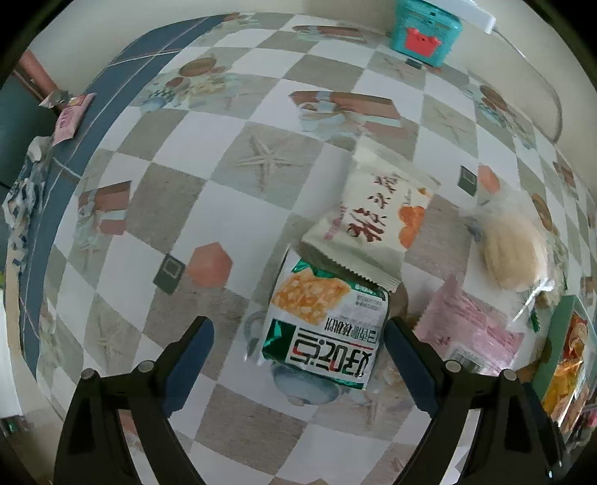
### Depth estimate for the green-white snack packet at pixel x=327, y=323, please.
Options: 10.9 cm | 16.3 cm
10.9 cm

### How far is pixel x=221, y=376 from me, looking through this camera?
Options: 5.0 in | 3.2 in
5.0 in

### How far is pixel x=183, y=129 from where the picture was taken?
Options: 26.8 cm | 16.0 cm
16.0 cm

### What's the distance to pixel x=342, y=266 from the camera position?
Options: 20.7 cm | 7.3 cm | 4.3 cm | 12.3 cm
12.3 cm

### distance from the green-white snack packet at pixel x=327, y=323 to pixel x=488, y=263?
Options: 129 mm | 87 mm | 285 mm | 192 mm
129 mm

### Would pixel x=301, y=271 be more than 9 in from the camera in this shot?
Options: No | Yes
No

